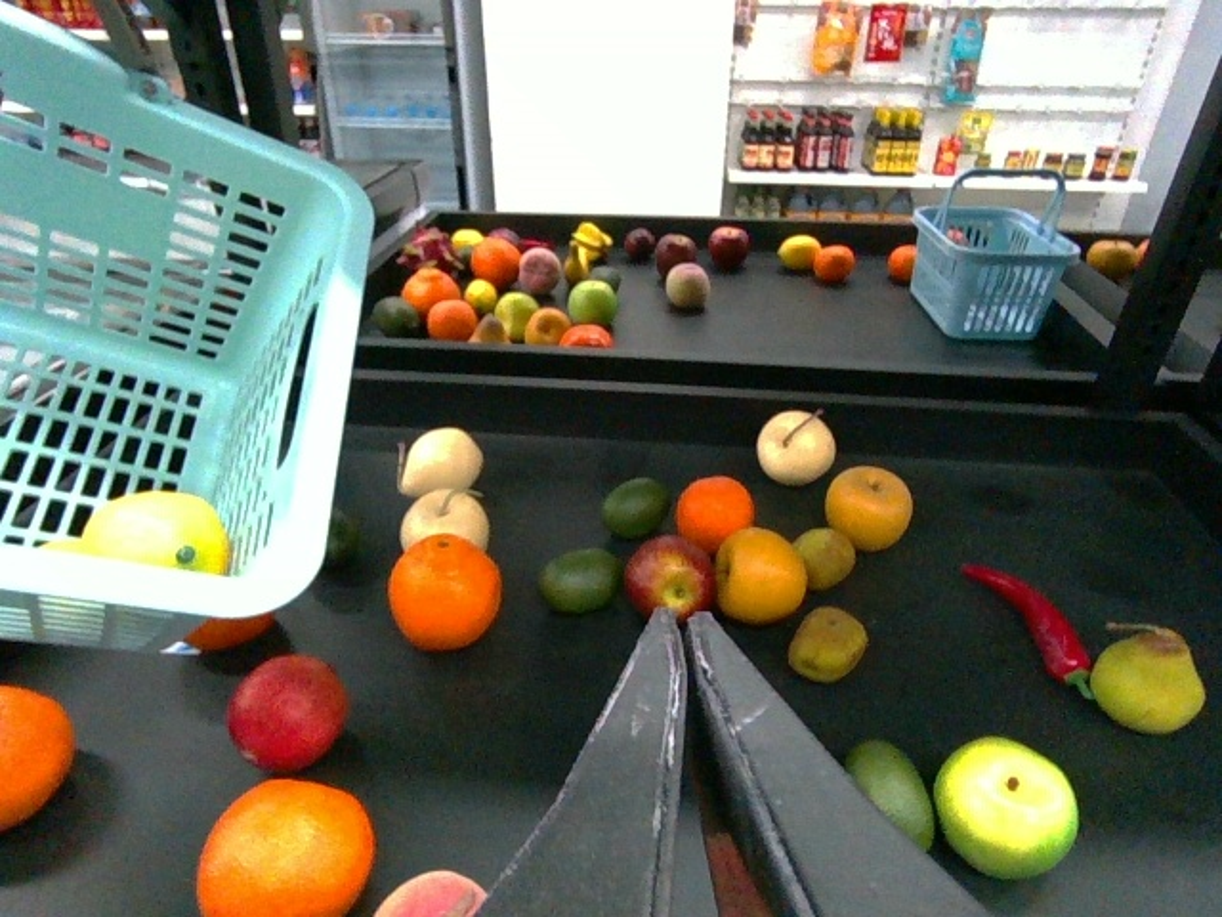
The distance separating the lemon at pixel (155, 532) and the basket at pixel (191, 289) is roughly 18.7 cm.
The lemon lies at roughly 37.8 cm from the camera.
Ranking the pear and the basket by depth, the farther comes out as the pear.
